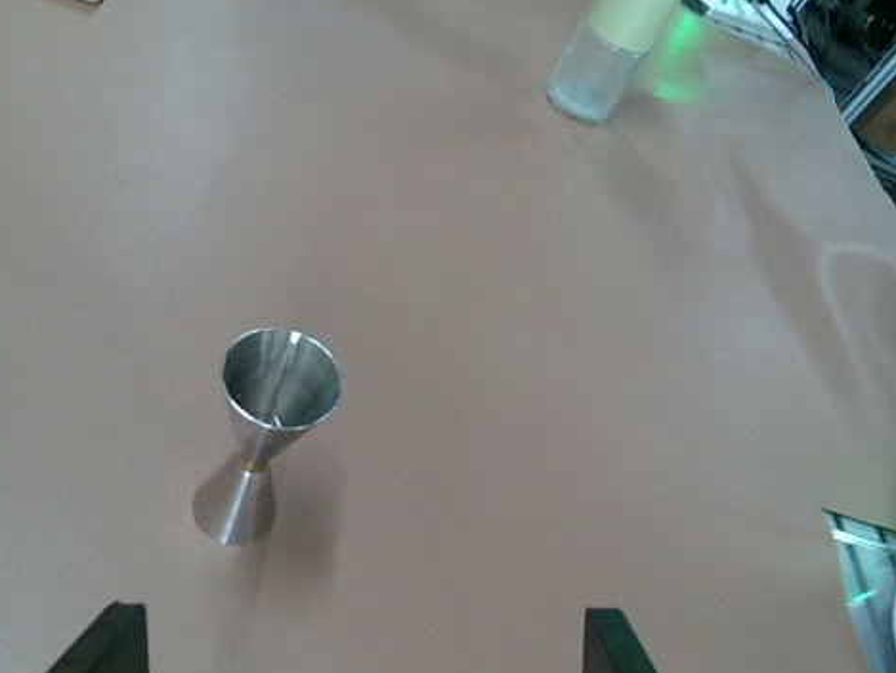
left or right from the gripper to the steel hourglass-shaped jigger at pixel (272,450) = left
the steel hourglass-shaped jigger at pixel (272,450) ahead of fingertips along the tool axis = 13 centimetres
